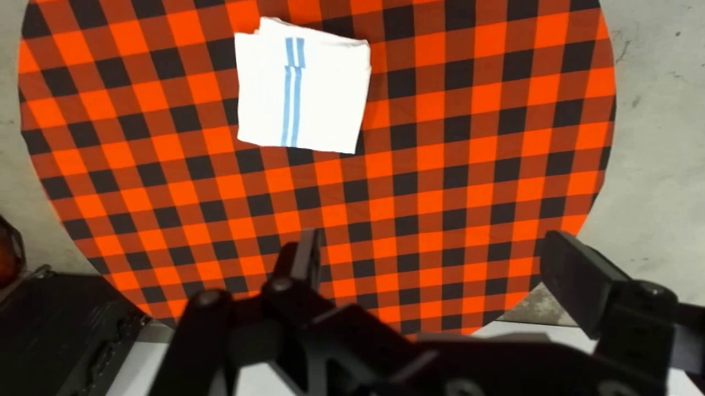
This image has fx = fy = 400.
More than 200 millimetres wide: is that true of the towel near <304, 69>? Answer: No
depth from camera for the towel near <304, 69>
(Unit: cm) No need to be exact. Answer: 53
